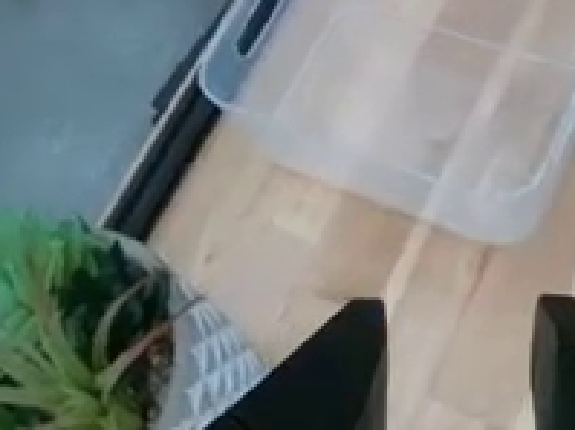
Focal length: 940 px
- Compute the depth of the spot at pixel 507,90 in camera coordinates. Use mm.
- 547 mm
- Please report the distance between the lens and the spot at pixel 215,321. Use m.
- 0.451 m
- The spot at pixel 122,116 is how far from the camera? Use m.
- 1.671 m
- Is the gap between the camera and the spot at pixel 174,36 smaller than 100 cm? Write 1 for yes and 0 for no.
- 0
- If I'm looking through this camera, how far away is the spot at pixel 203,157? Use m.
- 0.585 m
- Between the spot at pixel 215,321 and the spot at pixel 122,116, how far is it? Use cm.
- 126.6 cm
